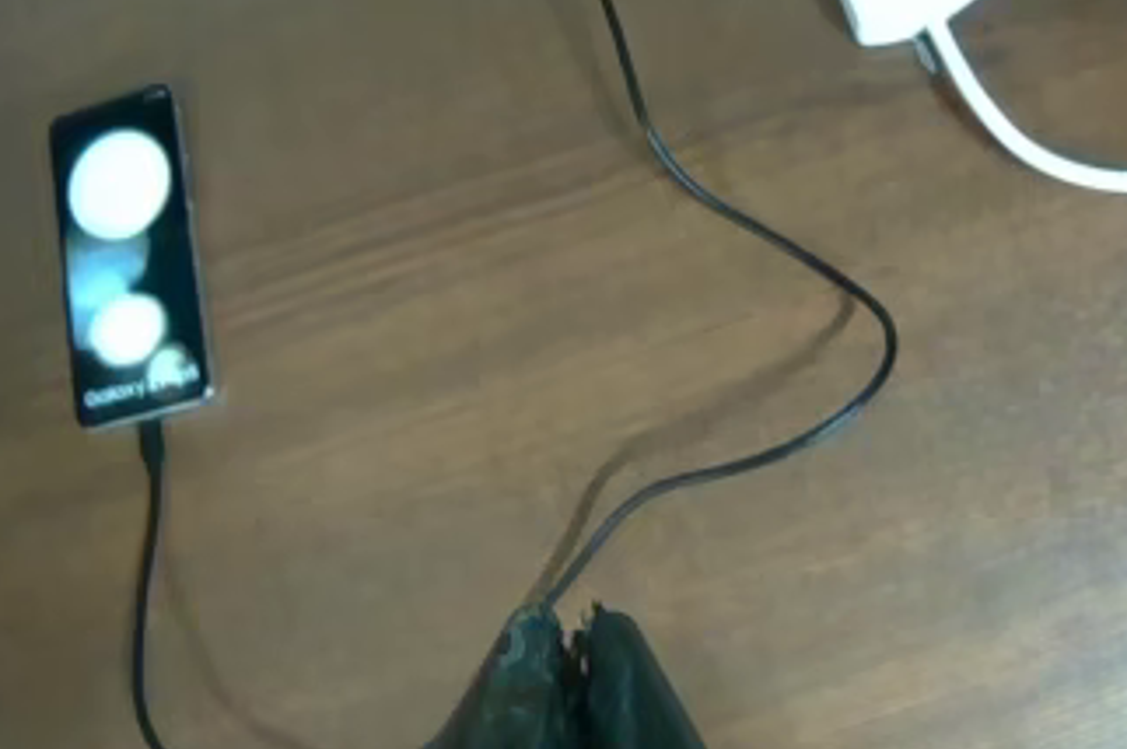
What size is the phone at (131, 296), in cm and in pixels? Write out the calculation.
Actual size ≈ 16.5 cm
Endpoints: (106, 102), (147, 418)
Size in pixels = √((147 - 106)² + (418 - 102)²) = 319 px
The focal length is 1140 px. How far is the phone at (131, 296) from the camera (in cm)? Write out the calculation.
Distance = focal length · actual size / size in pixels = 1140 · 16.5 / 319 = 59.0 cm
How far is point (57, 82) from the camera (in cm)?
60.0
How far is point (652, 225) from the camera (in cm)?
51.4
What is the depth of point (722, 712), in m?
0.459
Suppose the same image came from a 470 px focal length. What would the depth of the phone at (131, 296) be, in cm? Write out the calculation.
Distance = focal length · actual size / size in pixels = 470 · 16.5 / 319 = 24.3 cm
